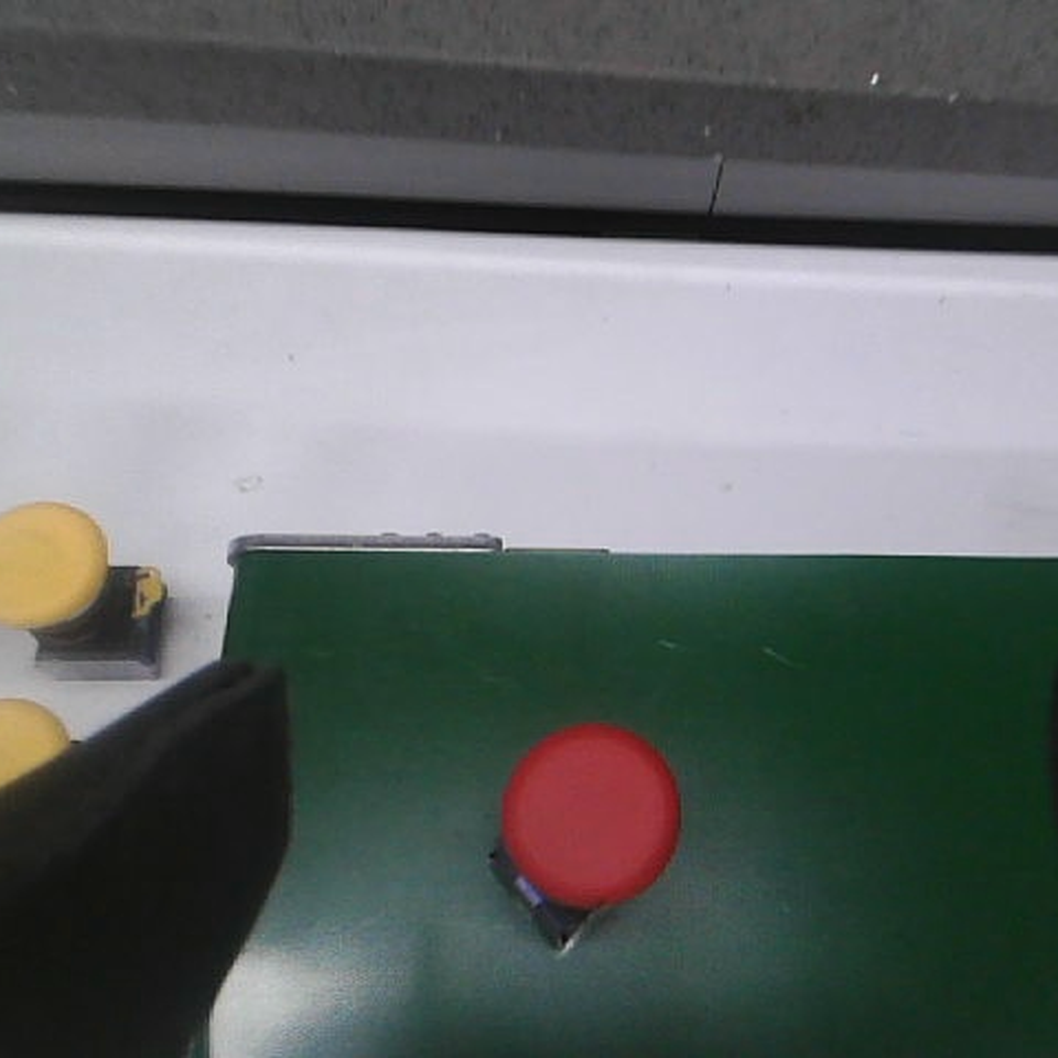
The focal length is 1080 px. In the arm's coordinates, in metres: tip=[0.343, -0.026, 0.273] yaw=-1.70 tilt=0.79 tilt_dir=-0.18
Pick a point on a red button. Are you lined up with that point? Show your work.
Red button: at (594, 823)
Where the gripper would land if it went straight down: (620, 883)
Offset right in the picture ≈ -0.007 m
Offset up in the picture ≈ 0.011 m
Picture right, in the arm's axes = (cos(yaw), sin(yaw)) = (cos(-1.70), sin(-1.70)) = (-0.129, -0.992)
Picture up, in the arm's axes = (-sin(yaw), cos(yaw)) = (0.992, -0.129)
Move = offset right × picture right + offset up × picture up = -0.007 × (-0.129, -0.992) + 0.011 × (0.992, -0.129) = (0.012, 0.006) m
Goal = tip + move = (0.343, -0.026) + (0.012, 0.006) = (0.355, -0.020) m
Length of the move = √(0.012² + 0.006²) = 0.013 m
Lined up (within 0.02 m)? 0.013 < 0.02, so yes
